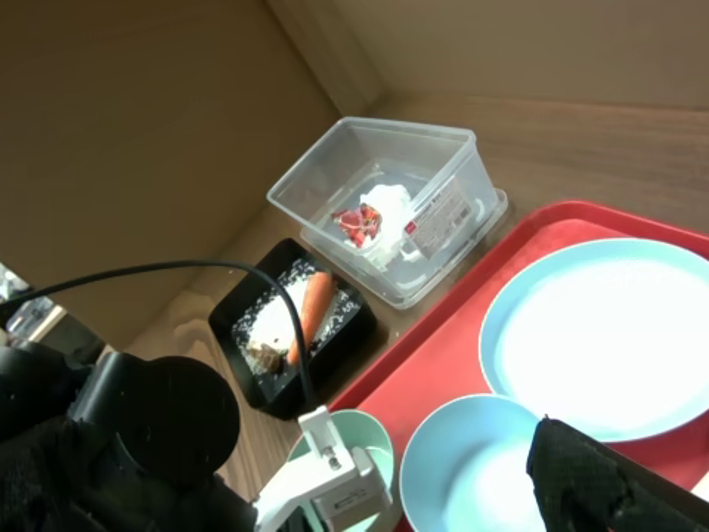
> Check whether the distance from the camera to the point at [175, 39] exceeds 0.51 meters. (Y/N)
Y
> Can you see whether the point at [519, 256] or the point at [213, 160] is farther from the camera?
the point at [213, 160]
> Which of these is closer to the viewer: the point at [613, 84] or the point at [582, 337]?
the point at [582, 337]
